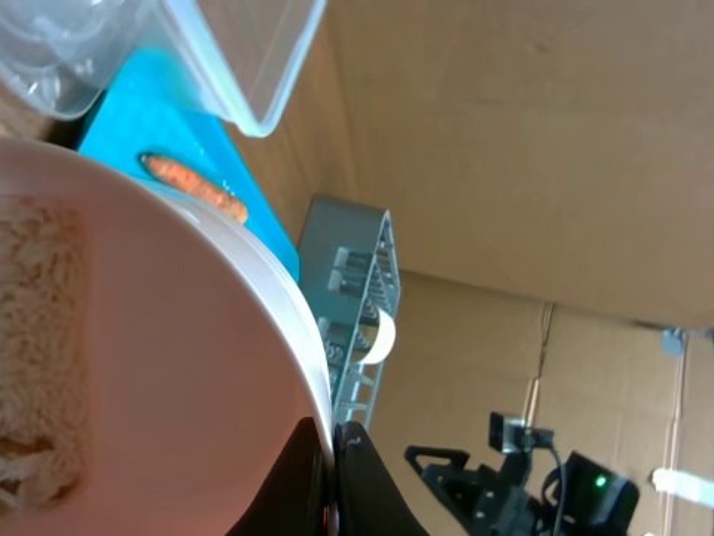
Euclidean distance, fingertips → the orange carrot stick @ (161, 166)? -> 9.7 in
